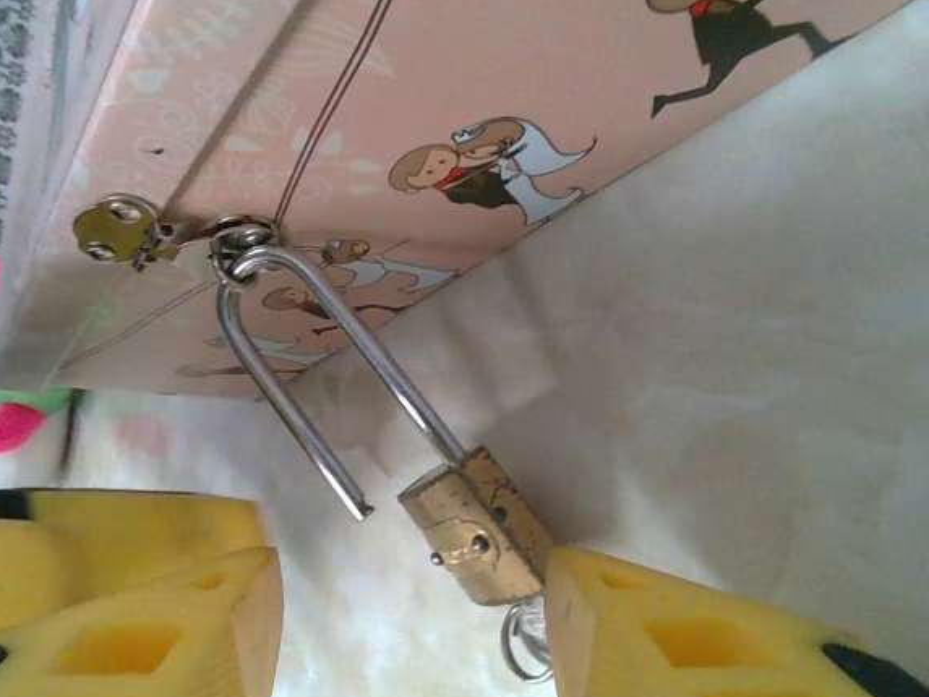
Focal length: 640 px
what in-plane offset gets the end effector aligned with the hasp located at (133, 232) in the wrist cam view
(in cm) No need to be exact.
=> Left by 5 centimetres, up by 4 centimetres
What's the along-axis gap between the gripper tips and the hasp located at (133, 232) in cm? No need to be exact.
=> 4 centimetres
